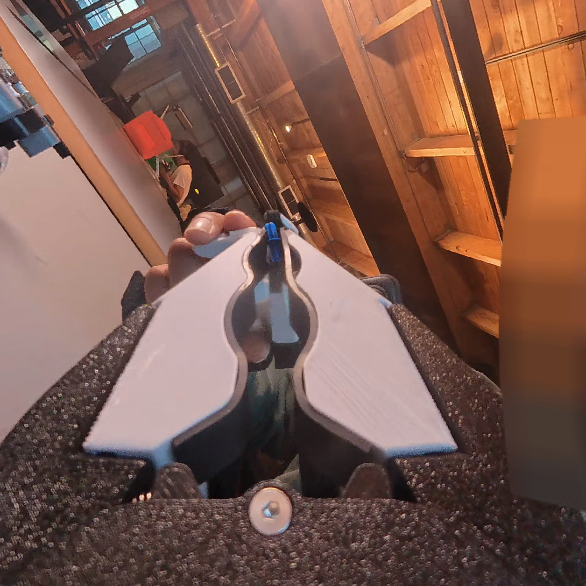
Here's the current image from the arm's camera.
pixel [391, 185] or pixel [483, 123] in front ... Pixel [483, 123]
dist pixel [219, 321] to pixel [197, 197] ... 499 cm
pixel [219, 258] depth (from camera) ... 11 cm
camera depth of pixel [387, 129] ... 408 cm
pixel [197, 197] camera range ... 476 cm
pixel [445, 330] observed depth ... 503 cm
